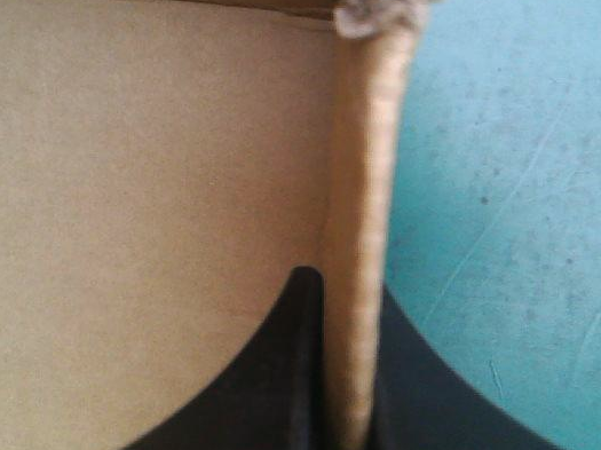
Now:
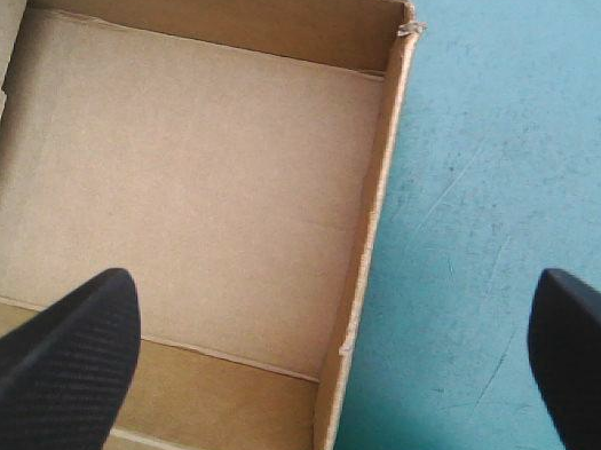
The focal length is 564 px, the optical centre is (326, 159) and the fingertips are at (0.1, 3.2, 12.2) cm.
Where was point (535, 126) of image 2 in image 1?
out of view
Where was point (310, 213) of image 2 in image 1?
[229, 297]
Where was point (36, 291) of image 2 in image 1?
out of view
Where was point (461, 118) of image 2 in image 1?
[497, 101]
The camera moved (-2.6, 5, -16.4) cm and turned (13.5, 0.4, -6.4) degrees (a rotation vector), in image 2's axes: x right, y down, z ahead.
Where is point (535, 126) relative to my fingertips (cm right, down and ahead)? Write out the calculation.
Same point in image 1: out of view, so can't triangulate
Estimated depth ≈ 32.4 cm
Right of the camera = (x − centre x) × depth ÷ focal length = (535 − 326) × 32.4 ÷ 564 = 12.0 cm
Down from the camera = (y − centre y) × depth ÷ focal length = (126 − 159) × 32.4 ÷ 564 = -1.9 cm
From the fingertips = (right, down, depth) − fingertips = (12.0, -1.9, 32.4) − (0.1, 3.2, 12.2) = (11.9, -5.1, 20.2) cm
Between the fingers? no
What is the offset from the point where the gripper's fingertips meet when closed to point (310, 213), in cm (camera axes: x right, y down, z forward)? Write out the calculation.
Same point in image 1: (229, 297)
Lens distortion: small
Without the rotation = (229, 297) rotated by (-13.5, -0.4, 6.4) degrees = (192, 436)
Parallax in y = 436 − 213 = 223 px
Pixels from centre = 436 − 159 = 277 px
Depth = (focal length × move down − pixels from centre × move ahead) ÷ parallax = (564 × 5 − 277 × (-16.4)) ÷ 223 = (2820 − (-4542.8)) ÷ 223 = 7362.8 ÷ 223 = 33.0 cm
Right of the camera = (x − centre x) × depth ÷ focal length = (310 − 326) × 33.0 ÷ 564 = -0.9 cm
Down from the camera = (y − centre y) × depth ÷ focal length = (213 − 159) × 33.0 ÷ 564 = 3.2 cm
From the fingertips = (right, down, depth) − fingertips = (-0.9, 3.2, 33.0) − (0.1, 3.2, 12.2) = (-1.0, 0.0, 20.8) cm
Between the fingers? no
